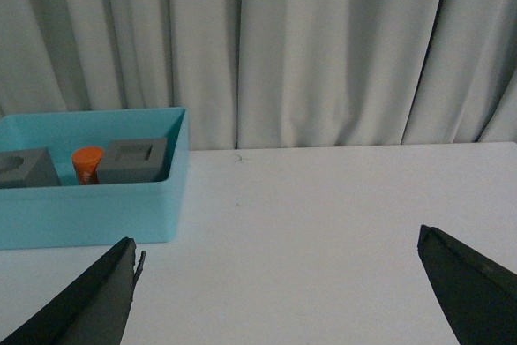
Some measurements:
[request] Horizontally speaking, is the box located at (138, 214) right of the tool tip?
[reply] no
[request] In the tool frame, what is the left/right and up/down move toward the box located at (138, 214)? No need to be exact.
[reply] 131 mm left and 209 mm down
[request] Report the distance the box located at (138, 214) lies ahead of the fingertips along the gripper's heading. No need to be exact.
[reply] 271 mm
